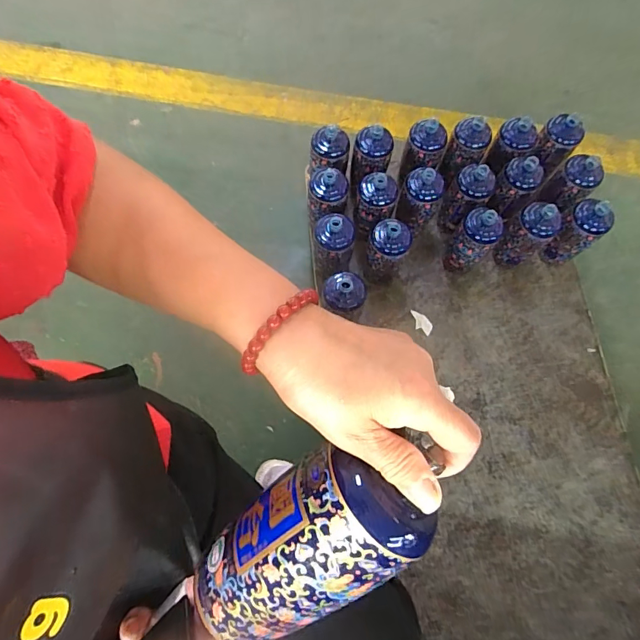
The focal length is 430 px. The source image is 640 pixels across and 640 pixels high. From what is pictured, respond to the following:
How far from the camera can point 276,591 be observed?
246mm

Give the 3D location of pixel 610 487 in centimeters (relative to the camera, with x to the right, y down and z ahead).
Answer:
(58.5, 33.7, 86.3)

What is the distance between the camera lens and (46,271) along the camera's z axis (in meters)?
0.221

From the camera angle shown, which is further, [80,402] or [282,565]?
[282,565]

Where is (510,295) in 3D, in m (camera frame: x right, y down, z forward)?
(0.431, -0.056, 0.968)

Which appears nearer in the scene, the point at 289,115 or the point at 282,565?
the point at 282,565

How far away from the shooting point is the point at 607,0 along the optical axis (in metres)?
1.517

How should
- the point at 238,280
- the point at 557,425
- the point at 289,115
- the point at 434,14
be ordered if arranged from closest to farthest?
1. the point at 238,280
2. the point at 557,425
3. the point at 289,115
4. the point at 434,14

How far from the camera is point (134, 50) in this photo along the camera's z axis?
133.2 cm

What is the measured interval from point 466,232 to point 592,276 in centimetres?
46.7

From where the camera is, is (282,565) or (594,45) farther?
(594,45)

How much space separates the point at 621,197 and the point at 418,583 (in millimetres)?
1137

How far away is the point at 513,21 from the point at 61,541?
5.688 feet

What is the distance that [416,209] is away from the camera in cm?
88.4

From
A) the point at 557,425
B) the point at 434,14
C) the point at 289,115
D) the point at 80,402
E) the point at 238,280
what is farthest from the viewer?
the point at 434,14

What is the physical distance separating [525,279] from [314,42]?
95.1 cm

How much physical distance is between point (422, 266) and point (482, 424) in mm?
364

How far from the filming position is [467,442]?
22.5cm

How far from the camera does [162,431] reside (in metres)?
0.384

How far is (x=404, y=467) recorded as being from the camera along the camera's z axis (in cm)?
22.2

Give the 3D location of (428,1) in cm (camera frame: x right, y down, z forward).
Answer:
(34.5, -101.5, 136.7)

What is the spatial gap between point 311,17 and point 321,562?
153.5 cm

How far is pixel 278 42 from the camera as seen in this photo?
1.299m
